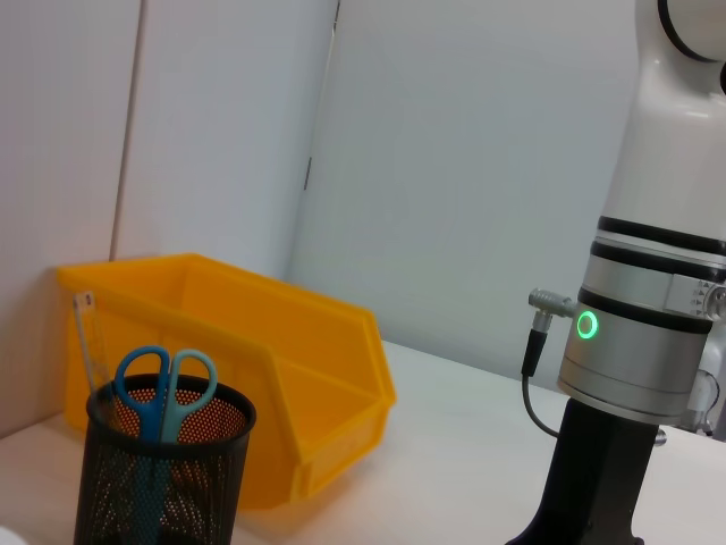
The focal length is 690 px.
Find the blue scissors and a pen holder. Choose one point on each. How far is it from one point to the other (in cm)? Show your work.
Blue scissors: pixel (162, 414), depth ≈ 37.4 cm
Pen holder: pixel (148, 493), depth ≈ 32.0 cm
Gap in the image plane ≈ 2.6 cm
Depth gap = 37.4 - 32.0 = 5.4 cm
Distance = sqrt(gap in the image plane^2 + depth gap^2) = sqrt(2.6^2 + 5.4^2) = 6.0 cm
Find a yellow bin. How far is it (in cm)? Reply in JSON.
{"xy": [301, 351], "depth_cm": 55.4}
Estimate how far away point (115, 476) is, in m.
0.321
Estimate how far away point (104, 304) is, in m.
0.471
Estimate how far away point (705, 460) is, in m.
0.693
